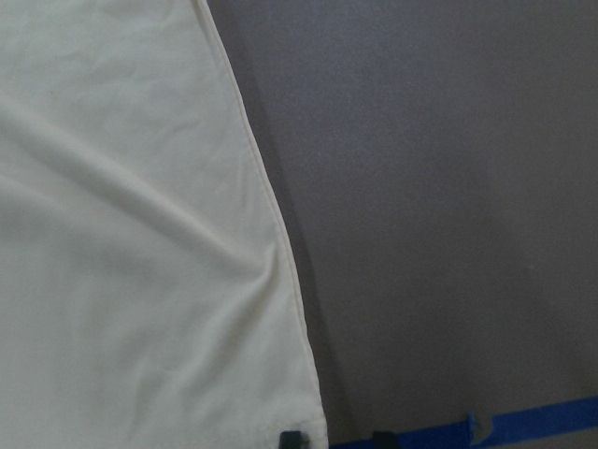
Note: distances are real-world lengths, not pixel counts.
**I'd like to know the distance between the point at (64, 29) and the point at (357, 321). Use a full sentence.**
The estimated distance from the point at (357, 321) to the point at (64, 29) is 207 millimetres.

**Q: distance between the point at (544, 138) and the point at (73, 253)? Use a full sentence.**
The 3D distance between the point at (544, 138) and the point at (73, 253) comes to 212 millimetres.

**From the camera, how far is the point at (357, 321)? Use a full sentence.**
The point at (357, 321) has a depth from the camera of 172 millimetres.

